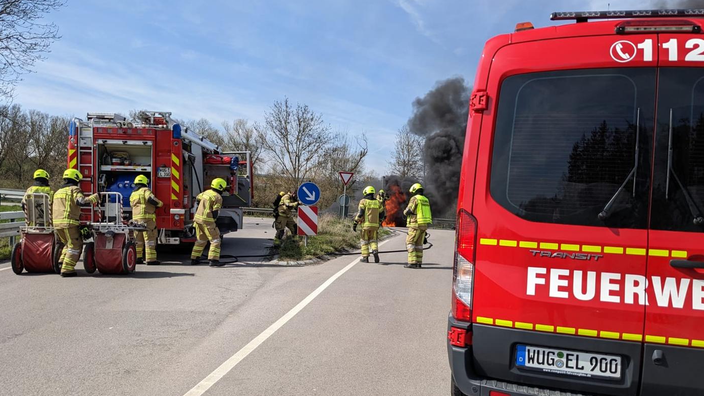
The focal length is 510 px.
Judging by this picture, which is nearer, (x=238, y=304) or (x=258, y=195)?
(x=238, y=304)

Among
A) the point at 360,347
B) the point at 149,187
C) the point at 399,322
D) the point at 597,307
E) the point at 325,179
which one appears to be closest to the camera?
the point at 597,307

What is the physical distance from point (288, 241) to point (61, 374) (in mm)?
9066

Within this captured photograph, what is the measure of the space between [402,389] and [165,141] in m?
8.59

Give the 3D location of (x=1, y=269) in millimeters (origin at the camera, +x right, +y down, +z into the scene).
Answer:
(-6237, 1281, 9174)

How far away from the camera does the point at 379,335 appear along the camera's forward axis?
18.3ft

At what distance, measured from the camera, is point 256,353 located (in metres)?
4.81

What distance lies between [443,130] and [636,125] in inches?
1382

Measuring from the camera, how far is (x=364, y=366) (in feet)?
14.8

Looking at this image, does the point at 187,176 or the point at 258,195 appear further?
the point at 258,195

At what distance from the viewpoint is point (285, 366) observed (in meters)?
4.46

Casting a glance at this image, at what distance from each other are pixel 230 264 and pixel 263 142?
51.8ft

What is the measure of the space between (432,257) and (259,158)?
28122 millimetres

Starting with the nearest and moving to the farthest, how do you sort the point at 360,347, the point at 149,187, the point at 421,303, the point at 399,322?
1. the point at 360,347
2. the point at 399,322
3. the point at 421,303
4. the point at 149,187

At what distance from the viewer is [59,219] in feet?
27.8

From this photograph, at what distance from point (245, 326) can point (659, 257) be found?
430 centimetres

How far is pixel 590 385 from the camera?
2.85m

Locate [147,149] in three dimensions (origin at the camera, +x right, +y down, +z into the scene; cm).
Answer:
(-441, -105, 1105)

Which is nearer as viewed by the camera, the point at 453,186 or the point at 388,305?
the point at 388,305

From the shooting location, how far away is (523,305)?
2968 millimetres

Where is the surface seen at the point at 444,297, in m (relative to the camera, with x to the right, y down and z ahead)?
(1.40, 1.51, 7.77)

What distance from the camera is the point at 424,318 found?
21.0ft

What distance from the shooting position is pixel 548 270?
2935mm
